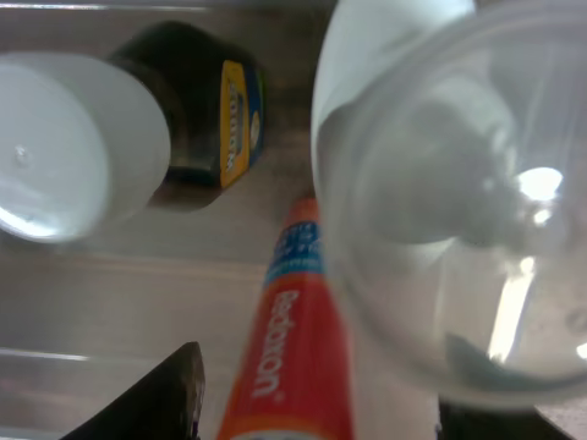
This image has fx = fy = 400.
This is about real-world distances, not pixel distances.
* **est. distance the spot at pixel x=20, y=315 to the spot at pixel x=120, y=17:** 169 mm
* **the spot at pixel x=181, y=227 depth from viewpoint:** 193 mm
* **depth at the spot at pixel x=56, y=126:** 62 mm
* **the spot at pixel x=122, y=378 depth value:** 230 mm
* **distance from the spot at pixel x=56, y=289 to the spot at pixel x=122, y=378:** 63 mm
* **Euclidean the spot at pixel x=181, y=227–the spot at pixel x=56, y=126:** 134 mm
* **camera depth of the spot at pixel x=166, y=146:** 82 mm
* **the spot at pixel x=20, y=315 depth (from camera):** 222 mm
